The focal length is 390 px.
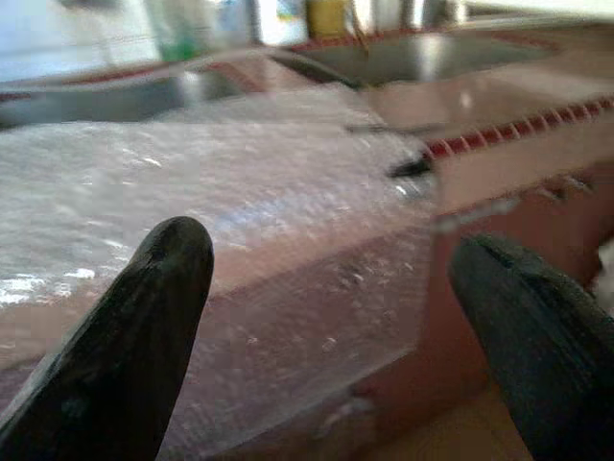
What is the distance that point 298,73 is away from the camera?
585 mm

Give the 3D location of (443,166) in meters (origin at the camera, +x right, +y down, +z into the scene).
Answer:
(0.113, -0.054, 0.329)

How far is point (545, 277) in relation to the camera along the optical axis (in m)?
0.074

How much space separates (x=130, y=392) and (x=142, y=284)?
0.061ft

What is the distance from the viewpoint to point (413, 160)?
1.022 ft

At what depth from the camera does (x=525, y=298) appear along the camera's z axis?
0.073 m

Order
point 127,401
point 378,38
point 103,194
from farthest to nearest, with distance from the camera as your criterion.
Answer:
point 378,38 > point 103,194 > point 127,401

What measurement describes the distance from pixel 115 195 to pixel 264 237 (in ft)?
0.352

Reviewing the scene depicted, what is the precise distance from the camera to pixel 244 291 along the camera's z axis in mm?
293

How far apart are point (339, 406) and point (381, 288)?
0.345 meters

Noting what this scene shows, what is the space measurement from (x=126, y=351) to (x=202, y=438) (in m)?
0.457

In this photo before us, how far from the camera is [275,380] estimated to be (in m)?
0.415

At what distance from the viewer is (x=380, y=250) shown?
1.102 feet

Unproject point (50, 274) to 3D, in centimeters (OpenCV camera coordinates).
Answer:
(-15.8, 2.7, 23.5)

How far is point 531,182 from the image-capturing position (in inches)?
15.93

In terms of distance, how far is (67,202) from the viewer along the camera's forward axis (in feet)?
0.866

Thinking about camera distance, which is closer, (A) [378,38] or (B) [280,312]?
(B) [280,312]

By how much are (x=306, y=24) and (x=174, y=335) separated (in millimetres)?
784

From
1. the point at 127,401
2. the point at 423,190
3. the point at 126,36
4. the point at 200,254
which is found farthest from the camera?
the point at 126,36

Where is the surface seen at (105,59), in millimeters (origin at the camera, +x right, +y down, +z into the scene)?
(-363, -302, 683)

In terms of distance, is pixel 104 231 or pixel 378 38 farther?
pixel 378 38

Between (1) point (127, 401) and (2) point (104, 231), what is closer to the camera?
(1) point (127, 401)
